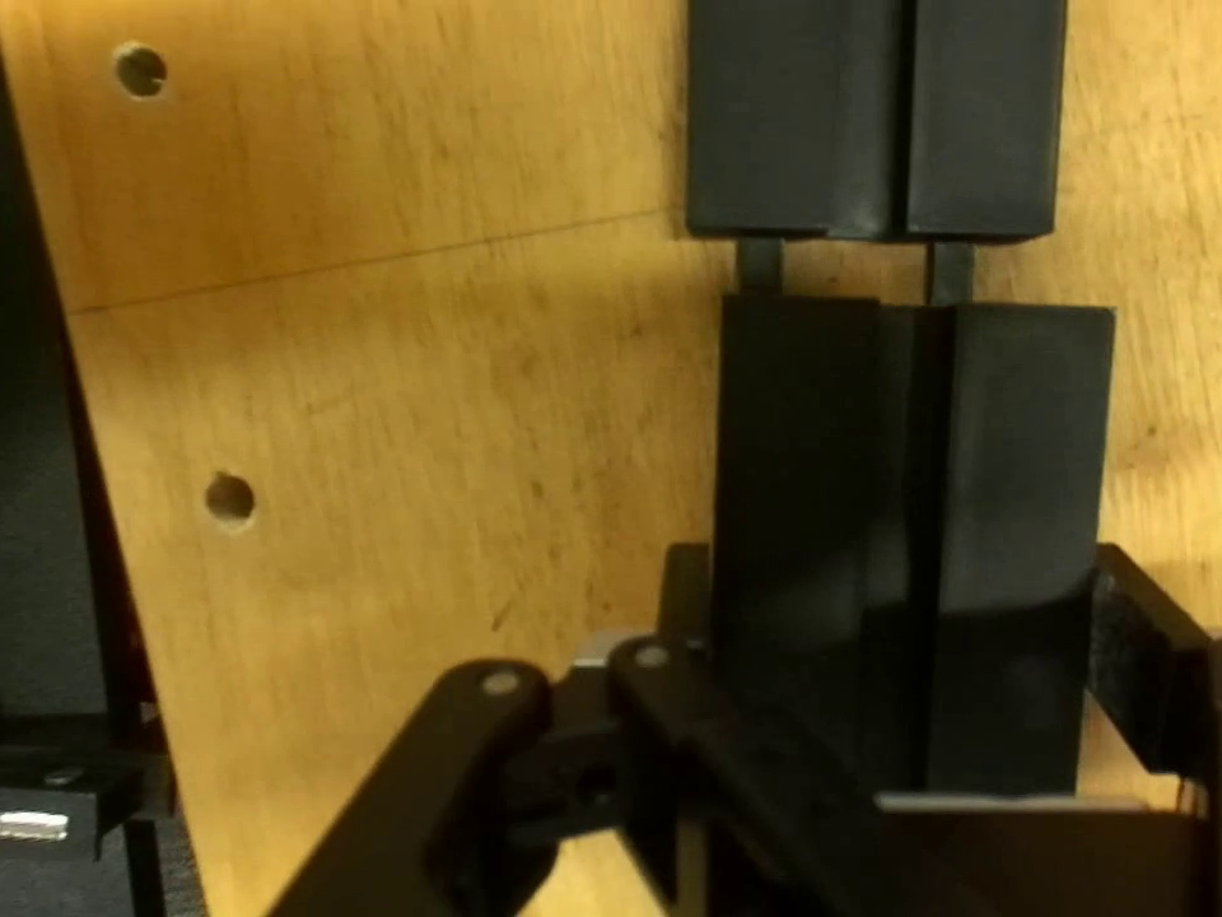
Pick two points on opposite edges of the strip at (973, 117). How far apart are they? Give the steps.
True size ≈ 2.4 cm
Edge pixels: (911, 115), (1060, 122)
Size in the image = √((1060 - 911)² + (122 - 115)²) = 149 px
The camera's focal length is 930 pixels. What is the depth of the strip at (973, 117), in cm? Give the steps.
Depth = focal length · true size / size in the image = 930 · 2.4 / 149 = 15.0 cm
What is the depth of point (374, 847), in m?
0.084
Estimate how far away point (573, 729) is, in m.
0.112
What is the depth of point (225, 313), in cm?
17.9
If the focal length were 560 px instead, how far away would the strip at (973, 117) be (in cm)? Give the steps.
Depth = focal length · true size / size in the image = 560 · 2.4 / 149 = 9.0 cm
